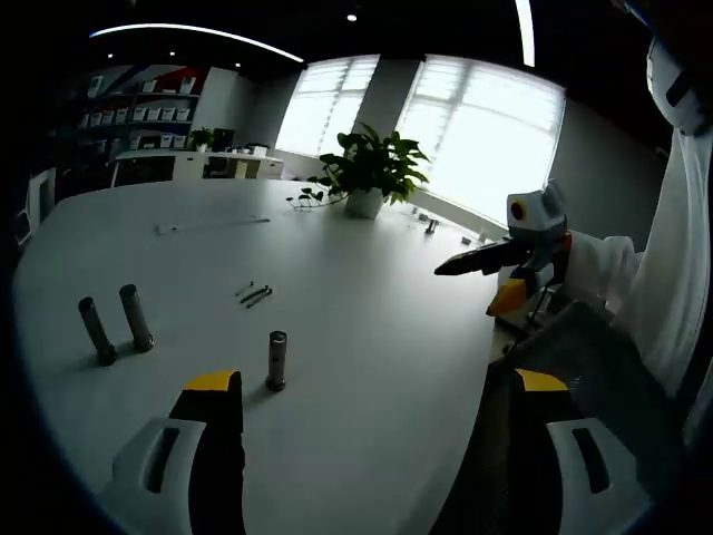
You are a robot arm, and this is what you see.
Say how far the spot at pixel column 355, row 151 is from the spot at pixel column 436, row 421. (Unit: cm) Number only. 87.5
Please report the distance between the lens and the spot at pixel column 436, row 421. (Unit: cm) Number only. 19.5
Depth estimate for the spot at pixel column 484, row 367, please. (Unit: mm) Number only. 293
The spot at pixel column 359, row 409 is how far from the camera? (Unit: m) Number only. 0.190
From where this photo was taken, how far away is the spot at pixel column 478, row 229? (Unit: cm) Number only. 220.0
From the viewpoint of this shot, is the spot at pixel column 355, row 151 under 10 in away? no
